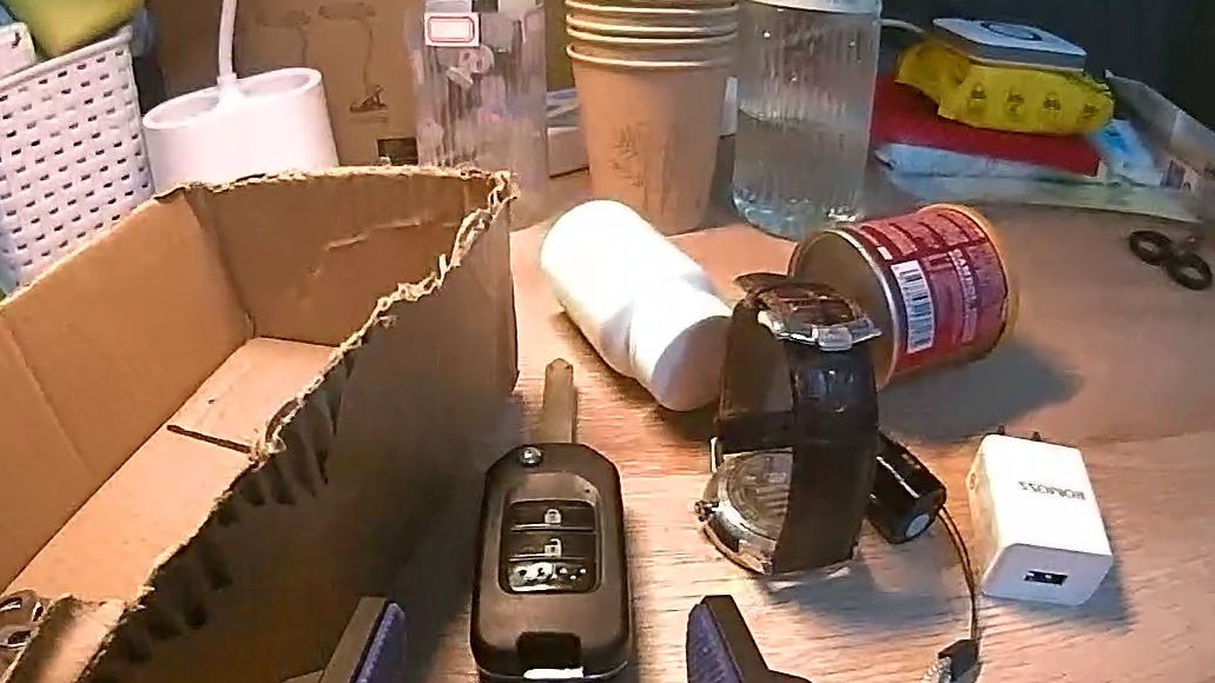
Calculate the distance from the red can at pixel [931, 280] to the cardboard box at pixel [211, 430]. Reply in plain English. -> Straight-line distance, the red can at pixel [931, 280] to the cardboard box at pixel [211, 430]: 22.7 centimeters.
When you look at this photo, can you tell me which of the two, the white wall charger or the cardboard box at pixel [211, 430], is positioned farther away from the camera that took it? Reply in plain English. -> Between the white wall charger and the cardboard box at pixel [211, 430], the one lying at greater depth is the cardboard box.
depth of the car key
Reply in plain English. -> From the viewpoint of this photo, the car key is 15.3 centimeters away.
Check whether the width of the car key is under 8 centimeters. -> Yes.
